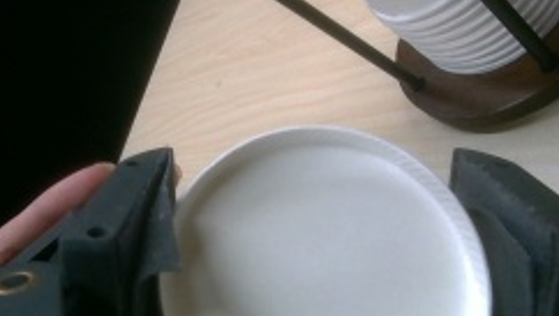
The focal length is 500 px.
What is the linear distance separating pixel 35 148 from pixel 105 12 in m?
0.36

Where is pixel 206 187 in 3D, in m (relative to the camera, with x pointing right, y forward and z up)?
(-0.014, 0.093, -0.006)

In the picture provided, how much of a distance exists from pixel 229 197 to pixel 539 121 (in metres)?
0.17

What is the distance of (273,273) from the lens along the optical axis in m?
0.09

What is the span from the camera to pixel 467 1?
0.19 metres

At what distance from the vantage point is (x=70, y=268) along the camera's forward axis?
0.07 metres

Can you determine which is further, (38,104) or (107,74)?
(107,74)

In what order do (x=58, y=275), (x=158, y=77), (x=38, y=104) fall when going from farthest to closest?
(x=38, y=104) > (x=158, y=77) > (x=58, y=275)

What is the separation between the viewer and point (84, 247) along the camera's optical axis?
0.07 metres

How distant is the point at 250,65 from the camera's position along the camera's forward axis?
1.413 feet

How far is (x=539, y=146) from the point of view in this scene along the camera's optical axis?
0.689 feet

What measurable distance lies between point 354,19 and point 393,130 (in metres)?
0.10

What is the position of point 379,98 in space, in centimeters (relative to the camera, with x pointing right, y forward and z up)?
(5.8, 29.4, 3.5)

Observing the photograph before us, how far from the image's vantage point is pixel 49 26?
1002mm

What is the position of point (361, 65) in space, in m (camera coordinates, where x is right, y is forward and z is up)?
(0.051, 0.318, 0.059)

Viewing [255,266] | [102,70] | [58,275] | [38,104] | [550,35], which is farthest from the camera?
[102,70]

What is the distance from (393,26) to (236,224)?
15.6 centimetres

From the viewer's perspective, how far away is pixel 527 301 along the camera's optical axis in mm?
77

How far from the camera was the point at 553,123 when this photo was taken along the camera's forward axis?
0.21 m

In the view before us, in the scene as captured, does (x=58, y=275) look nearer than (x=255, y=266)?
Yes

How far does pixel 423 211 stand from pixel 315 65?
10.84 inches

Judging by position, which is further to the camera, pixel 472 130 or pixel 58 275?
pixel 472 130

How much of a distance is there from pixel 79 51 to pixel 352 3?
2.749ft
